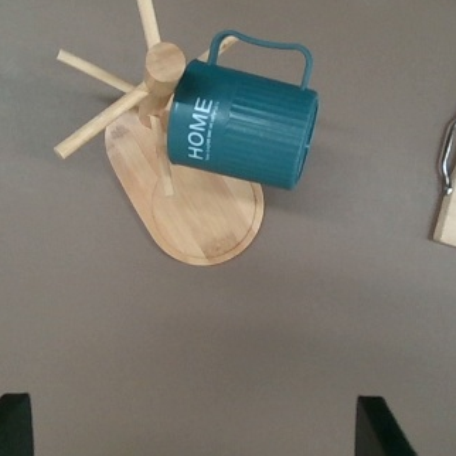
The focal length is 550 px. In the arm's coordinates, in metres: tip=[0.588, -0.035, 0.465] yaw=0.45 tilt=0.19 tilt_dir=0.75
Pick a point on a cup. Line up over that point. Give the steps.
Cup: at (245, 130)
Spot straight below the gripper: (146, 263)
Offset right in the image ≈ 0.065 m
Offset up in the image ≈ 0.118 m
Image right, in the arm's axes = (cos(yaw), sin(yaw)) = (cos(0.45), sin(0.45)) = (0.900, 0.435)
Image up, in the arm's axes = (-sin(yaw), cos(yaw)) = (-0.435, 0.900)
Move = offset right * image right + offset up * image up = 0.065 * (0.900, 0.435) + 0.118 * (-0.435, 0.900) = (0.007, 0.134) m
Goal = tip + move = (0.588, -0.035) + (0.007, 0.134) = (0.595, 0.099) m
Distance to move = sqrt(0.007^2 + 0.134^2) = 0.134 m
Lined up to begin with (within 0.02 m)? 0.134 >= 0.02, so no
